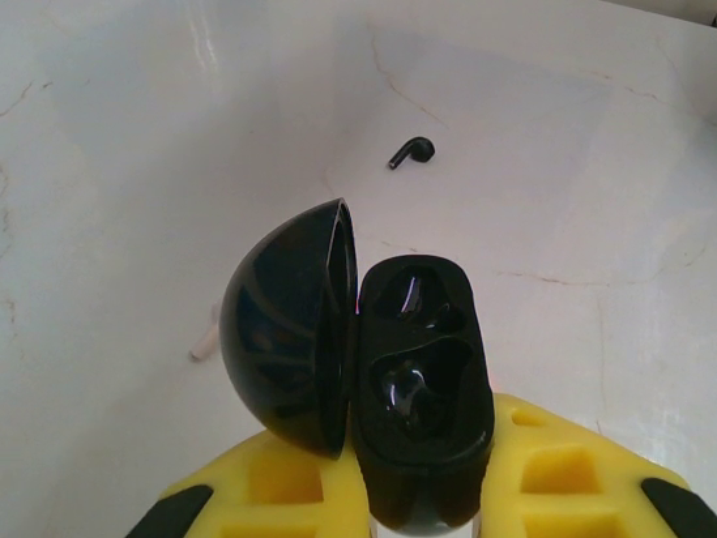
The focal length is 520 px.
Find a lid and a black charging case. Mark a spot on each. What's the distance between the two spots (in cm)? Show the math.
Lid: pixel (287, 331), depth ≈ 6.8 cm
Black charging case: pixel (417, 406), depth ≈ 7.6 cm
Offset across the image ≈ 2.1 cm
Depth offset = 7.6 - 6.8 = 0.8 cm
Total distance = √(offset across the image² + depth offset²) = √(2.1² + 0.8²) = 2.2 cm
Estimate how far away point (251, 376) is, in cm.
6.6
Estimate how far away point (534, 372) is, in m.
0.235
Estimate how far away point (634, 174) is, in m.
0.350
